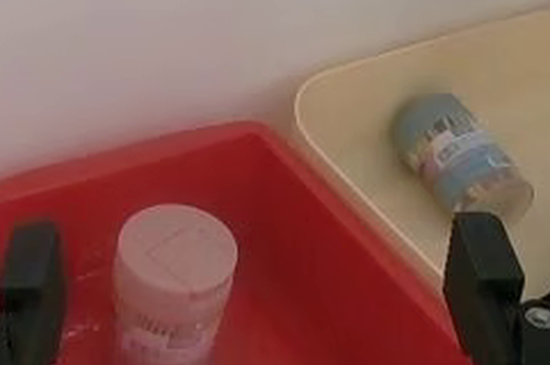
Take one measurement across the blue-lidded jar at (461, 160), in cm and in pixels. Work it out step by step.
Real span ~ 5.0 cm
Edges: (430, 187), (490, 135)
Span in pixels = sqrt((490 - 430)**2 + (187 - 135)**2) = 79 px
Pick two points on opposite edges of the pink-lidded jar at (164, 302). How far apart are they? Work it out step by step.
Real span ~ 4.7 cm
Edges: (114, 294), (222, 312)
Span in pixels = sqrt((222 - 114)**2 + (312 - 294)**2) = 109 px
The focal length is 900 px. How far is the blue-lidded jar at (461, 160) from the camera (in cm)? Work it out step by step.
Depth = focal length * real span / span in pixels = 900 * 5.0 / 79 = 57.0 cm
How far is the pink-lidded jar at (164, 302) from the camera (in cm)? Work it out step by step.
Depth = focal length * real span / span in pixels = 900 * 4.7 / 109 = 38.8 cm
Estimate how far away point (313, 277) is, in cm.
46.2
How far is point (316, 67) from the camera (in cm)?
53.2
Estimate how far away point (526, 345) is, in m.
0.147
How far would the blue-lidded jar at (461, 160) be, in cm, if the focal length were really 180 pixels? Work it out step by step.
Depth = focal length * real span / span in pixels = 180 * 5.0 / 79 = 11.4 cm
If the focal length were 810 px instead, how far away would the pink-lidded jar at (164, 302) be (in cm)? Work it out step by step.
Depth = focal length * real span / span in pixels = 810 * 4.7 / 109 = 34.9 cm
